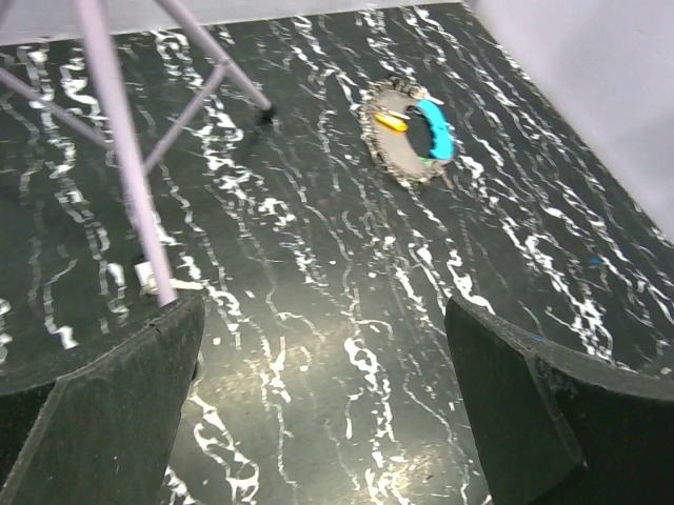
**Question:** Is the purple stand leg @ (99, 46) left or right of the robot hand?
[1] left
[2] right
**Answer:** [1]

**Question:** Robot, how far forward along the gripper's axis is the purple stand leg @ (99, 46) from your fingertips?
[1] 144.4 cm
[2] 35.0 cm
[3] 71.1 cm
[4] 17.3 cm
**Answer:** [4]

